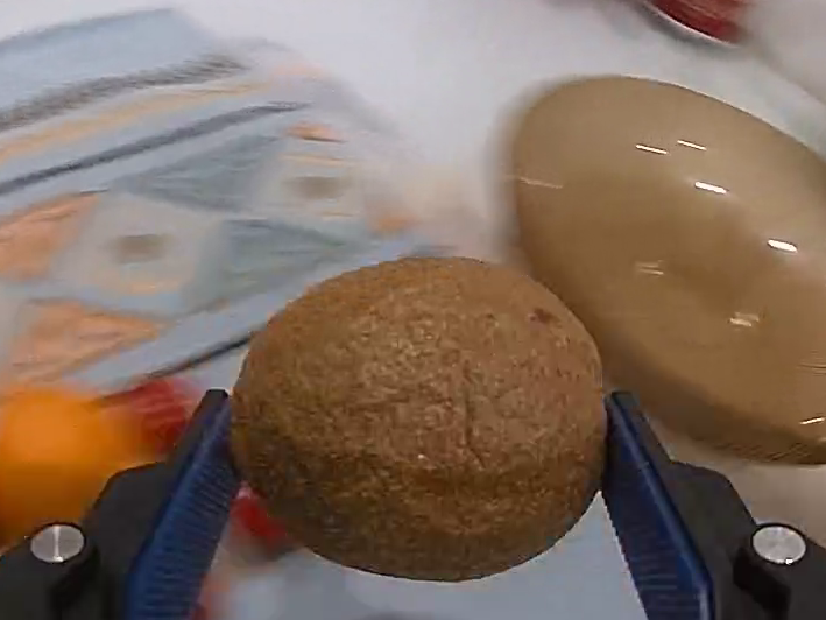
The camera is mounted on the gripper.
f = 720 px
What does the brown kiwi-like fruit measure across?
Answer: Approximately 56 mm.
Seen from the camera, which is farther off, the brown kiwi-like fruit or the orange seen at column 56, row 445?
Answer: The orange.
